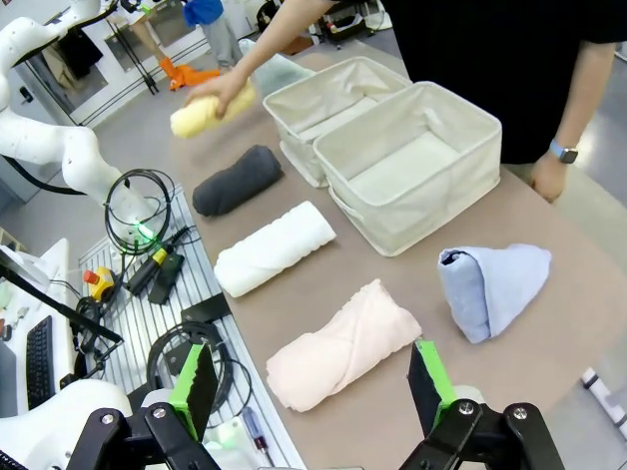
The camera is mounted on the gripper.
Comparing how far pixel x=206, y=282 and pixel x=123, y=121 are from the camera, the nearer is pixel x=206, y=282.
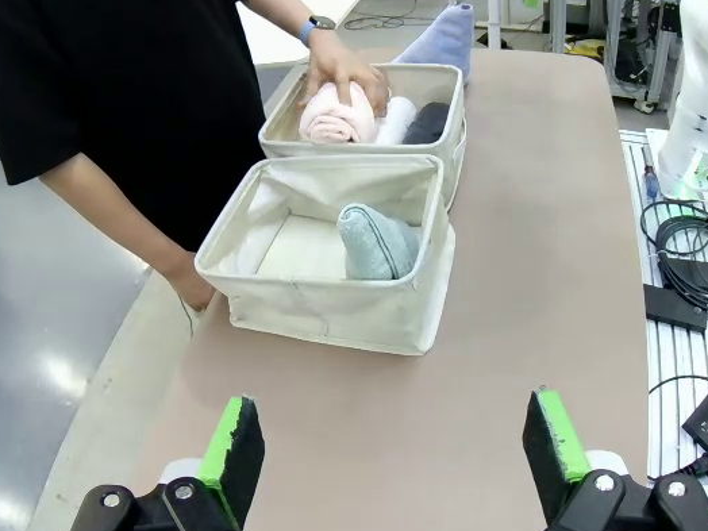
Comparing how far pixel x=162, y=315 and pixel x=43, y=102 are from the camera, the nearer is pixel x=43, y=102.
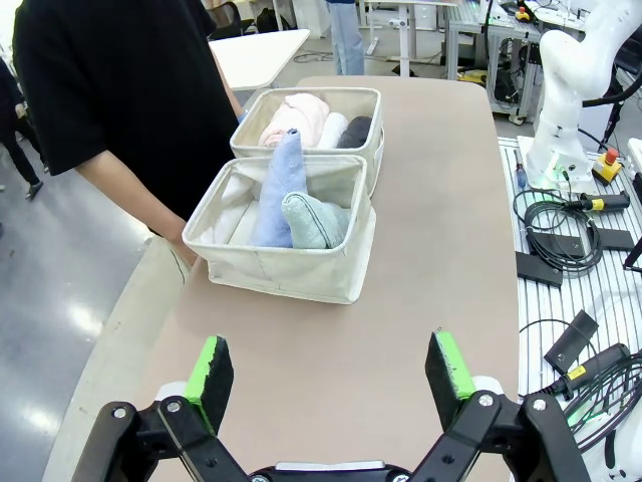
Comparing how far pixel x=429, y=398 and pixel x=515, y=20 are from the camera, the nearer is pixel x=429, y=398.
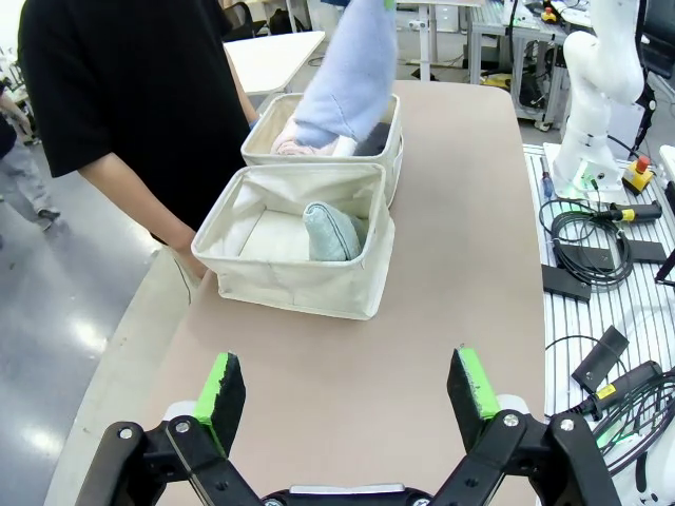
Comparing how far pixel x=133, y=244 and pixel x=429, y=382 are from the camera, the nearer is pixel x=429, y=382.
